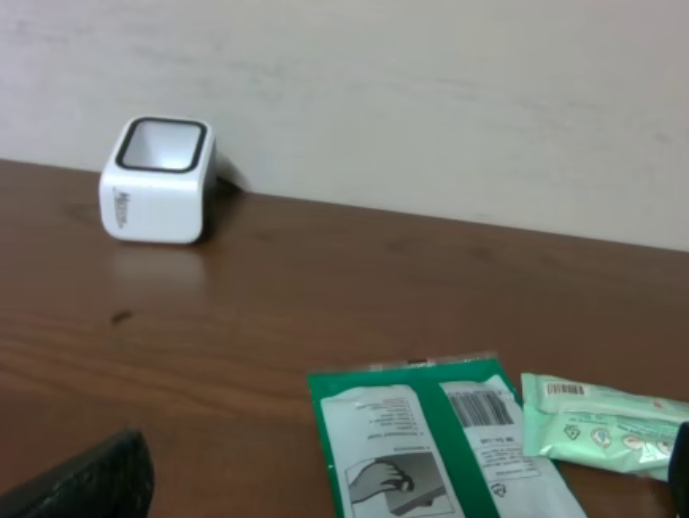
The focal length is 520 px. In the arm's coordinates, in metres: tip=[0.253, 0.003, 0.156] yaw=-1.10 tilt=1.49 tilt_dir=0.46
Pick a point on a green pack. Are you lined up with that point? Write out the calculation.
Green pack: at (454, 506)
Where the gripper would land if it went straight down: below the picture
Error right in the picture: about 0.042 m
Error up in the picture: about 0.110 m
Picture right, in the arm's axes = (cos(yaw), sin(yaw)) = (cos(-1.10), sin(-1.10)) = (0.454, -0.891)
Picture up, in the arm's axes = (-sin(yaw), cos(yaw)) = (0.891, 0.454)
Move = error right * picture right + error up * picture up = 0.042 * (0.454, -0.891) + 0.110 * (0.891, 0.454) = (0.117, 0.013) m
New position = tip + move = (0.253, 0.003) + (0.117, 0.013) = (0.370, 0.016) m
Distance to move = sqrt(0.117^2 + 0.013^2) = 0.118 m
Lined up (within 0.02 m)? 0.118 >= 0.02, so no
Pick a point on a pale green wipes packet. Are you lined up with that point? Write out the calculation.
Pale green wipes packet: at (602, 428)
Where the gripper would land if it went straight down: below the picture
Error right in the picture: about 0.136 m
Error up in the picture: about 0.166 m
Picture right, in the arm's axes = (cos(yaw), sin(yaw)) = (cos(-1.10), sin(-1.10)) = (0.454, -0.891)
Picture up, in the arm's axes = (-sin(yaw), cos(yaw)) = (0.891, 0.454)
Move = error right * picture right + error up * picture up = 0.136 * (0.454, -0.891) + 0.166 * (0.891, 0.454) = (0.210, -0.046) m
New position = tip + move = (0.253, 0.003) + (0.210, -0.046) = (0.463, -0.043) m
Distance to move = sqrt(0.210^2 + (-0.046)^2) = 0.215 m
Lined up (within 0.02 m)? 0.215 >= 0.02, so no
